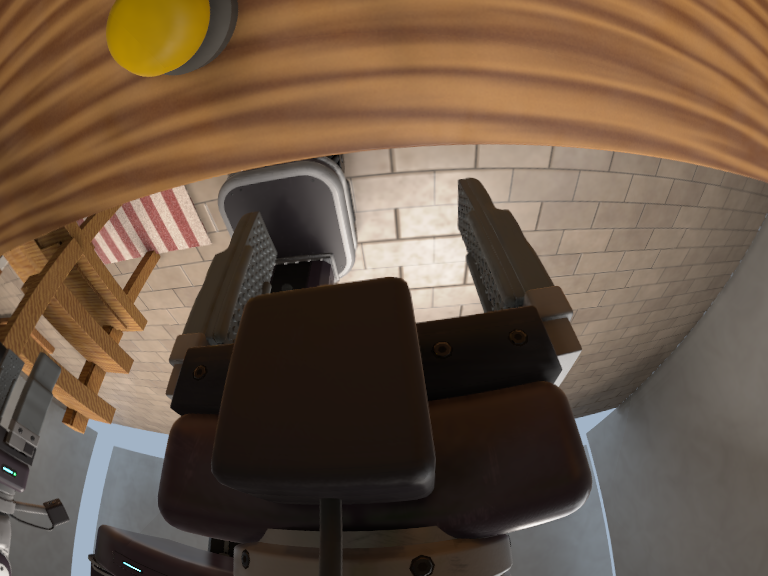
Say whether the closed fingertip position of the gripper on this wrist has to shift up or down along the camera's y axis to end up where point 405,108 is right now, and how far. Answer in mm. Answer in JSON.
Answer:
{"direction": "up", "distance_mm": 70}

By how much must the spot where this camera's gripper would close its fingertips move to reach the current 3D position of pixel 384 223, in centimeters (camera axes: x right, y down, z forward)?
(1.3, -21.8, 110.3)

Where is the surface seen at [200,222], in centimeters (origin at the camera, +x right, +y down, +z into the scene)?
(-76.1, -27.1, 118.4)

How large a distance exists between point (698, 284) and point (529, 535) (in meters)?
4.513

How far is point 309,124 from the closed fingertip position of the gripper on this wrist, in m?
0.074

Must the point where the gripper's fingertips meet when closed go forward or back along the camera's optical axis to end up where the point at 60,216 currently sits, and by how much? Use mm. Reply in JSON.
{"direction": "forward", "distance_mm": 40}

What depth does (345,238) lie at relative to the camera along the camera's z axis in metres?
1.001

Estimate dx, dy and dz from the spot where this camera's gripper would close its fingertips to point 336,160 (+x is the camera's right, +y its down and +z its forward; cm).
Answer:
(-13.4, -35.5, 78.2)

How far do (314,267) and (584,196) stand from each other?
112.0 centimetres

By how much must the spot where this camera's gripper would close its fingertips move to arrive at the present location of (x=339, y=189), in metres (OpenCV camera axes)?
(-0.114, -0.242, 0.727)

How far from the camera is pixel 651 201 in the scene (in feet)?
3.754

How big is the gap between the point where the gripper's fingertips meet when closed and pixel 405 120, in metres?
0.072

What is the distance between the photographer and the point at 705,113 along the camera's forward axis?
14.2 centimetres

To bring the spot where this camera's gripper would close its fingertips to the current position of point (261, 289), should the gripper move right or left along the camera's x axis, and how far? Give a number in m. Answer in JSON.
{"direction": "left", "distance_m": 0.043}

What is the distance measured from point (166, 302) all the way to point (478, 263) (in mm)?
1909

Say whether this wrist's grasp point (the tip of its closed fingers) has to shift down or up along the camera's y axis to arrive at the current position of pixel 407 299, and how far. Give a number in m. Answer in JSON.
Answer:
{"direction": "down", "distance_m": 0.036}

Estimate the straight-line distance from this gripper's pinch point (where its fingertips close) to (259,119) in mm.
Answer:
94

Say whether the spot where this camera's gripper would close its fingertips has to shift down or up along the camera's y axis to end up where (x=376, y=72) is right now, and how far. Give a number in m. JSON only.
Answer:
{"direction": "up", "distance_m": 0.085}

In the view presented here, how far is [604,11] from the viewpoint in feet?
0.365

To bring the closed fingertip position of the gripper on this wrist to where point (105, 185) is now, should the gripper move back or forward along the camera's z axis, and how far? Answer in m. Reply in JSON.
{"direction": "forward", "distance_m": 0.029}
